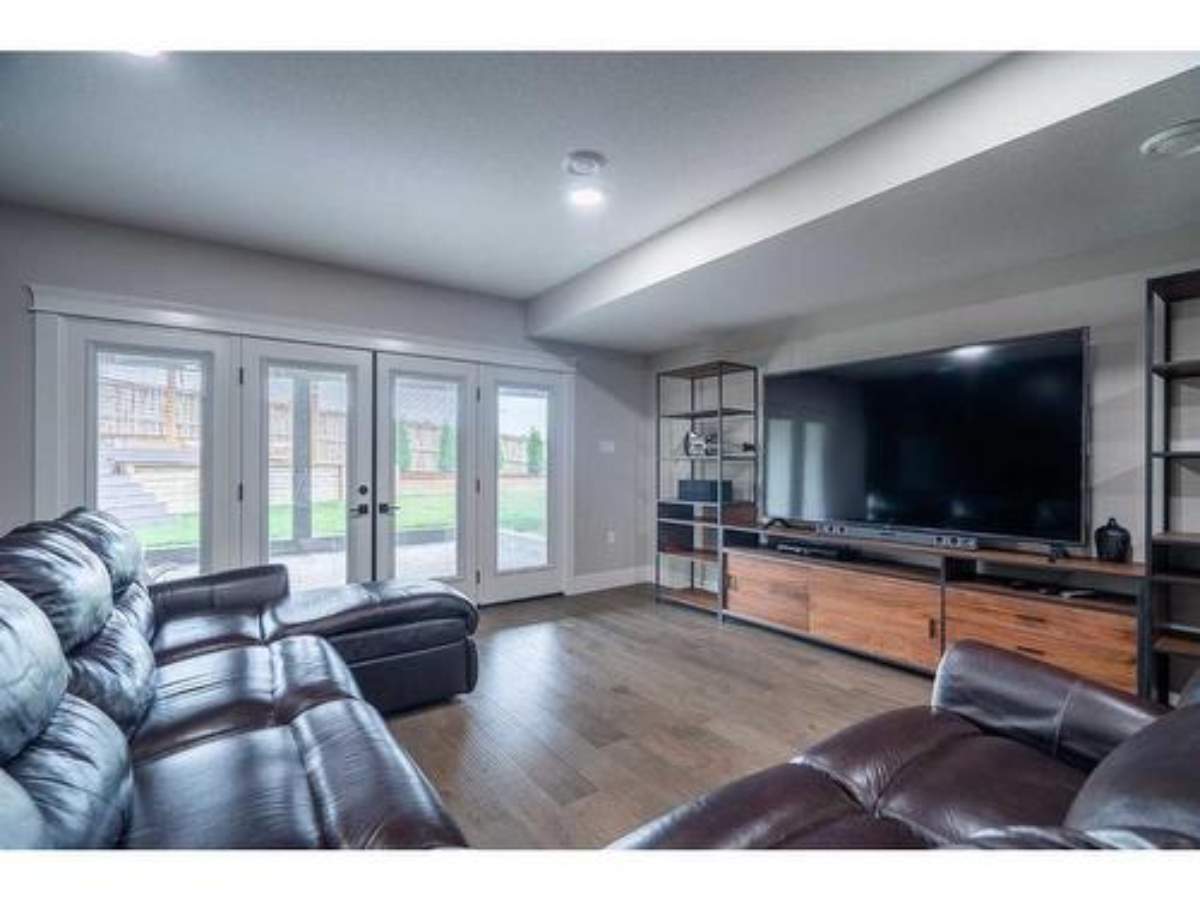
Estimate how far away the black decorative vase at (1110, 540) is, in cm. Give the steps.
Edge pixels: (1112, 517), (1112, 563)
Physical size ≈ 21.7 cm
Apparent size = 563 − 517 = 46 px
Focal length ≈ 550 px
Distance = focal length × physical size / apparent size = 550 × 21.7 / 46 = 259.5 cm
